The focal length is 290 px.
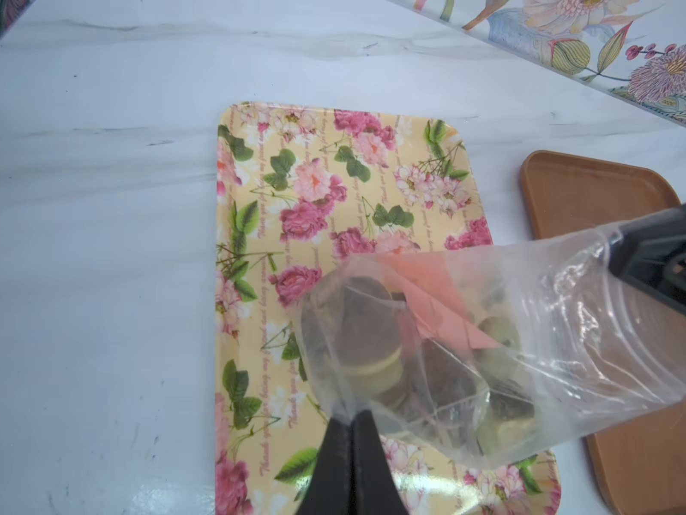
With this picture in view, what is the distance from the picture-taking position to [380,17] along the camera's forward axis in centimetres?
31.5

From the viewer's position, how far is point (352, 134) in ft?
0.828

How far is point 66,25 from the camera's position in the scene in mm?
225

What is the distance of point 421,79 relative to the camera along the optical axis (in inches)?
11.76

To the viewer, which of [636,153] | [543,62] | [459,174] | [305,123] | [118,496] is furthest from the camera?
[543,62]

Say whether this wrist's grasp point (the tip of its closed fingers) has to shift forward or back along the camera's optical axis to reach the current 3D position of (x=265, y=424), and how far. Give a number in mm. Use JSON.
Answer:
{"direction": "forward", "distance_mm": 76}

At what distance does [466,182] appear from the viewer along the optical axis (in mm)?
256

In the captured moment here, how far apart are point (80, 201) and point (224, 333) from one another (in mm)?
125

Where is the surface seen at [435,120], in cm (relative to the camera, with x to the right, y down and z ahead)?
(8.7, -12.0, 26.4)

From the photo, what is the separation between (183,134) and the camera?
0.720 feet

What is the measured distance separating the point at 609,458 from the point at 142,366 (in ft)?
1.079

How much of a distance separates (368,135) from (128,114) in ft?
0.606

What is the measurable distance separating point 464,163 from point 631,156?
0.266 m

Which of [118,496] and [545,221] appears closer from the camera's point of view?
[118,496]

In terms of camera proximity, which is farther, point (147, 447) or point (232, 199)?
point (232, 199)

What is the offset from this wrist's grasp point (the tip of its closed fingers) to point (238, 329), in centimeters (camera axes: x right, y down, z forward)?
(-6.9, -0.6, 8.9)

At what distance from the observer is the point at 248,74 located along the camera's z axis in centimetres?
25.0

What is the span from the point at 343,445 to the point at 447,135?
26.7 centimetres

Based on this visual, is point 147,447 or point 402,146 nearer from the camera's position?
point 147,447

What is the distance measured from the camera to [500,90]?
1.066 feet

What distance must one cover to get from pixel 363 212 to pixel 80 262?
0.608 feet

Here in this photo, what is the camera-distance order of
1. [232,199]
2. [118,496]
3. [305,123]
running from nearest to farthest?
[118,496] < [232,199] < [305,123]

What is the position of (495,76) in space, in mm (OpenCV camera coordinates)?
(181, -200, 331)

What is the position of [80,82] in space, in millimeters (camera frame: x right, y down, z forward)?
(-190, -119, 214)

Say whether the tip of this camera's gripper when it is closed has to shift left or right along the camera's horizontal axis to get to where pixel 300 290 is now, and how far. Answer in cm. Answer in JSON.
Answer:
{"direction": "left", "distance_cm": 3.3}

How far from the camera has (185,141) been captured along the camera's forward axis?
0.218 metres

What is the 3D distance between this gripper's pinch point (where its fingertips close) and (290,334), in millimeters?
101
